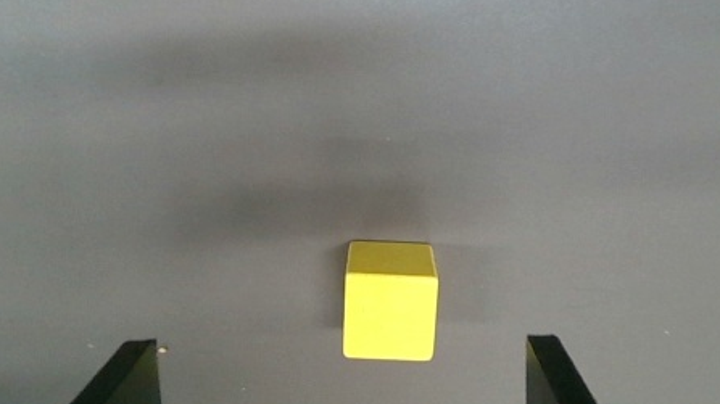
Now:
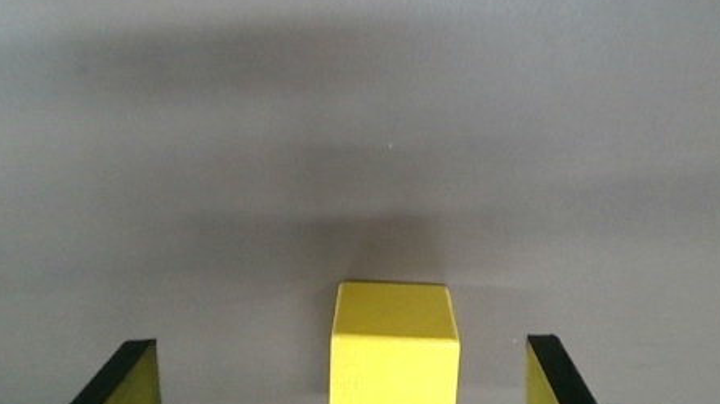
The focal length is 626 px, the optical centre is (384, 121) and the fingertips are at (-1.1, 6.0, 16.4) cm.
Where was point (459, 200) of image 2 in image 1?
[447, 174]
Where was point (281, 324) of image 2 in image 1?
[302, 274]
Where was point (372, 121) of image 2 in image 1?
[375, 114]
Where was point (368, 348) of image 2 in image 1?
[371, 284]
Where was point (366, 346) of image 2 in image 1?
[370, 283]
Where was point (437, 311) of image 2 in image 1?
[423, 262]
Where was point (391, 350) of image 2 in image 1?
[388, 285]
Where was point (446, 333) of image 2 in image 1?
[429, 274]
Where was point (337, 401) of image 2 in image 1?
[349, 332]
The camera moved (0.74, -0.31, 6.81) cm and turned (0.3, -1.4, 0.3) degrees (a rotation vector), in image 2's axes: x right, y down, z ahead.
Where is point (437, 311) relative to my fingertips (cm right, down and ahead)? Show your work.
Same point in image 1: (423, 262)
Lens distortion: small
Without the rotation = (423, 262) rotated by (-0.3, 1.4, -0.3) degrees = (439, 265)
Shift in y = 265 - 311 = -46 px
Pixels from centre = 265 - 121 = 144 px
Depth = (focal length · move down - pixels from centre · move ahead) / shift = (626 · (-0.31) - 144 · 6.81) / (-46) = (-194.06 - 980.64) / (-46) = -1174.7 / (-46) = 25.5 cm
Right of the camera = (x - centre x) · depth / focal length = (437 - 384) · 25.5 / 626 = 2.2 cm
Down from the camera = (y - centre y) · depth / focal length = (311 - 121) · 25.5 / 626 = 7.7 cm
Offset = (right, down, depth) - fingertips = (2.2, 7.7, 25.5) - (-1.1, 6.0, 16.4) = (3.3, 1.7, 9.1) cm
Would closing now pinch that exact spot? no
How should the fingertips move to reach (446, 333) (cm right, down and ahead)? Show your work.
Same point in image 1: (429, 274)
Lens distortion: small
Without the rotation = (429, 274) rotated by (-0.3, 1.4, -0.3) degrees = (445, 278)
Shift in y = 278 - 333 = -55 px
Pixels from centre = 278 - 121 = 157 px
Depth = (focal length · move down - pixels from centre · move ahead) / shift = (626 · (-0.31) - 157 · 6.81) / (-55) = (-194.06 - 1069.17) / (-55) = -1263.23 / (-55) = 23.0 cm
Right of the camera = (x - centre x) · depth / focal length = (446 - 384) · 23.0 / 626 = 2.3 cm
Down from the camera = (y - centre y) · depth / focal length = (333 - 121) · 23.0 / 626 = 7.8 cm
Offset = (right, down, depth) - fingertips = (2.3, 7.8, 23.0) - (-1.1, 6.0, 16.4) = (3.4, 1.8, 6.6) cm
Would closing now pinch that exact spot? no
